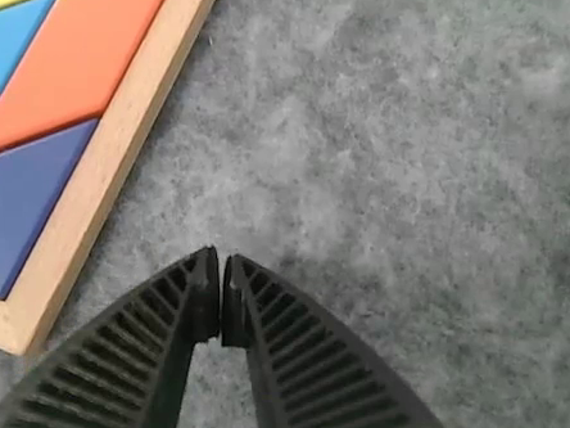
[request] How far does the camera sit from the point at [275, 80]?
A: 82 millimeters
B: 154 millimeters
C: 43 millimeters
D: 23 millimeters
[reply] B: 154 millimeters
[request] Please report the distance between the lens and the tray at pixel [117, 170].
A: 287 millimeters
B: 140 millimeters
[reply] B: 140 millimeters
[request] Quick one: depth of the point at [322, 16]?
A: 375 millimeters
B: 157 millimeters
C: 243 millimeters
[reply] B: 157 millimeters
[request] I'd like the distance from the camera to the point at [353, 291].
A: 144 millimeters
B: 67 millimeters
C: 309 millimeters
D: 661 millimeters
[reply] A: 144 millimeters
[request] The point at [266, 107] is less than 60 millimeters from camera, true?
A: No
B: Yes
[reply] A: No
